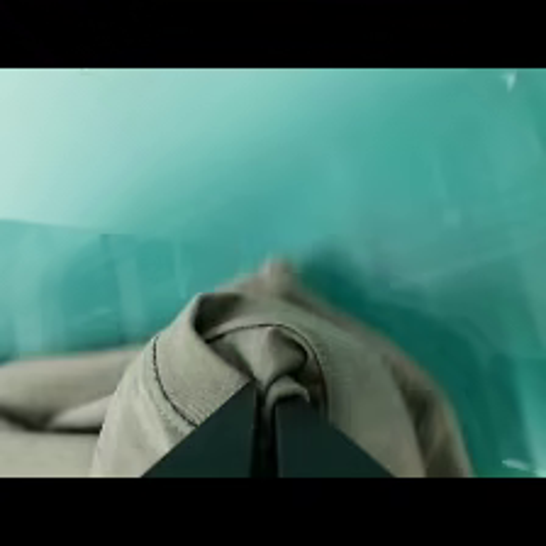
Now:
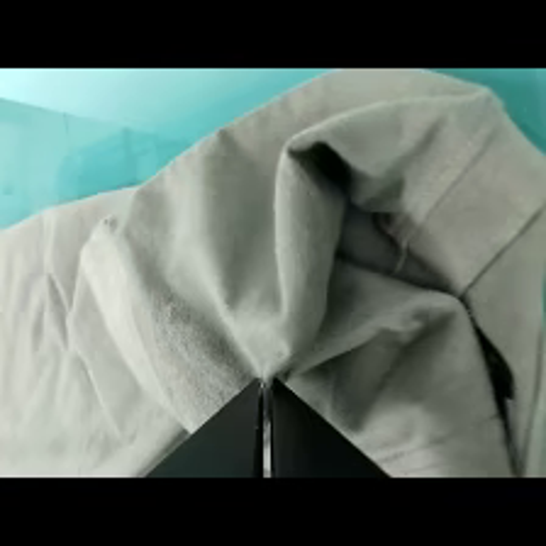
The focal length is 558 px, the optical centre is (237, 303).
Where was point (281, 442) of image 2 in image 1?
on the gripper
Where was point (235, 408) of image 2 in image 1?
on the gripper
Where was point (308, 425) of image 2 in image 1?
on the gripper
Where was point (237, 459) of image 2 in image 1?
on the gripper
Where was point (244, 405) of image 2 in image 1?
on the gripper
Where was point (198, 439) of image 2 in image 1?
on the gripper
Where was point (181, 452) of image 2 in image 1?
on the gripper
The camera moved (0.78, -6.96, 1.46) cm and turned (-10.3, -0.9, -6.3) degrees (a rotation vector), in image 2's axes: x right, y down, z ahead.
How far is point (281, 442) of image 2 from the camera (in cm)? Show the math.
Same point in image 1: it moves with the camera, so can't triangulate
Depth: about 12.4 cm
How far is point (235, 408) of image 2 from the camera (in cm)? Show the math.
Same point in image 1: it moves with the camera, so can't triangulate
Depth: about 14.0 cm
